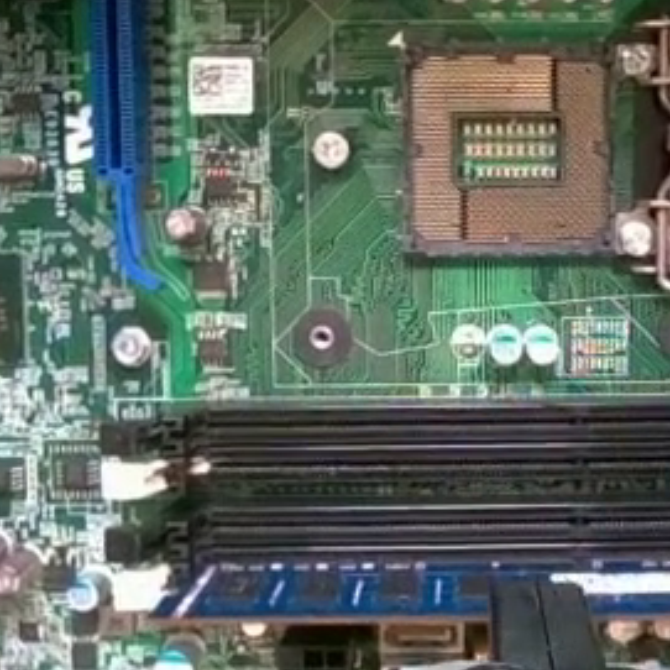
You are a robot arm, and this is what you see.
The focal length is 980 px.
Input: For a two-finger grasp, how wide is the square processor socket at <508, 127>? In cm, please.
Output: Around 4.0 centimeters
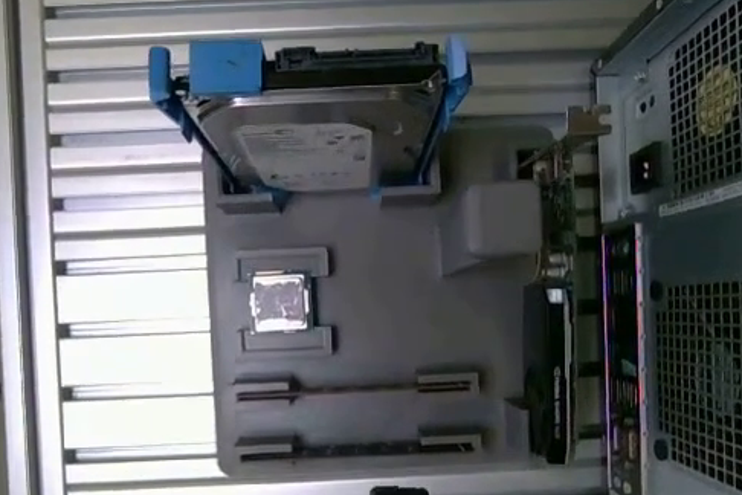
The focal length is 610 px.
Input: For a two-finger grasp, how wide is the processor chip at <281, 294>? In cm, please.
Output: Around 3.4 centimeters
